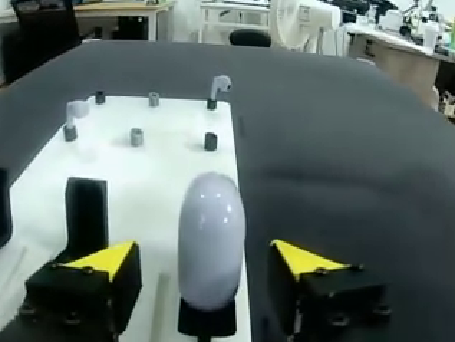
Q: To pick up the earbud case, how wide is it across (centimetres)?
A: 2.2
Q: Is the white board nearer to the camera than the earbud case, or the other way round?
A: earbud case
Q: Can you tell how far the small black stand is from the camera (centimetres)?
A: 9.1
